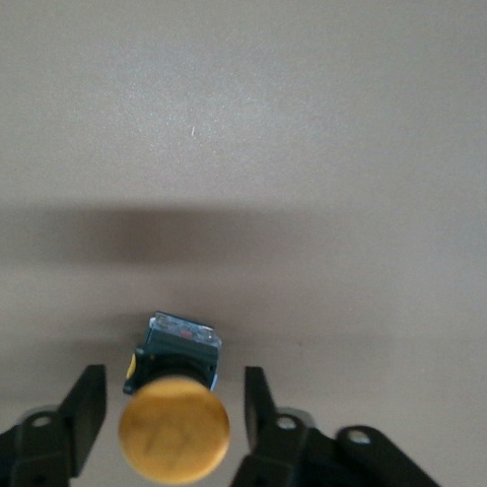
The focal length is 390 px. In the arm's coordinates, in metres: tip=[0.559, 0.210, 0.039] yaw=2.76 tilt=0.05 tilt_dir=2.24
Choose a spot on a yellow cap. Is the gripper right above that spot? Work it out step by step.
Yellow cap: at (175, 426)
Spot straight below the gripper: (177, 388)
Offset right in the picture ≈ 0.000 m
Offset up in the picture ≈ 0.003 m
Picture right, in the arm's axes = (cos(yaw), sin(yaw)) = (cos(2.76), sin(2.76)) = (-0.928, 0.372)
Picture up, in the arm's axes = (-sin(yaw), cos(yaw)) = (-0.372, -0.928)
Move = offset right * picture right + offset up * picture up = 0.000 * (-0.928, 0.372) + 0.003 * (-0.372, -0.928) = (-0.001, -0.003) m
Target = tip + move = (0.559, 0.210) + (-0.001, -0.003) = (0.558, 0.207) m
Distance to move = sqrt((-0.001)^2 + (-0.003)^2) = 0.003 m
Lined up (within 0.02 m)? 0.003 < 0.02, so yes
